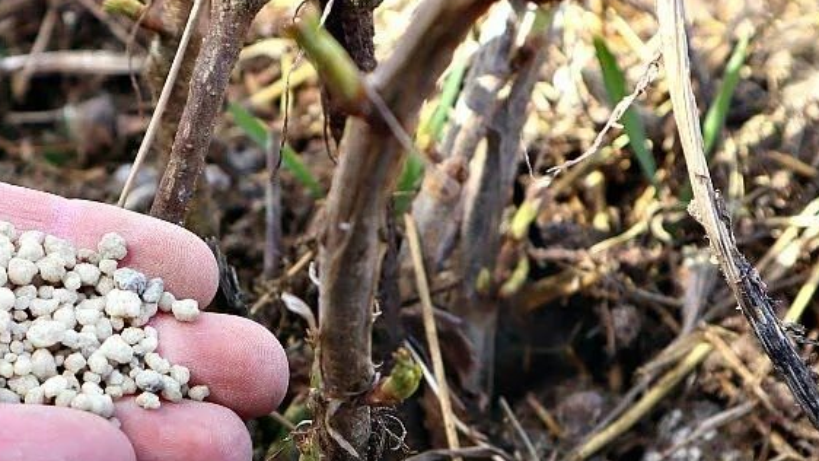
1. Please tell me the depth of the thin stick located at (449, 426) as seen from the camera. Give it in millimeters.
Its depth is about 308 mm.
2. Is the green grass blade located at (630, 113) more distant from the camera than 620 mm? Answer yes or no.
no
3. Work out how far the green grass blade located at (630, 113) is from the thin stick located at (449, 426). Give it in millimeters.
My estimate is 71 mm.
4. Need depth of pixel (161, 457) from the camera. Give it in millimeters.
Depth: 263 mm.
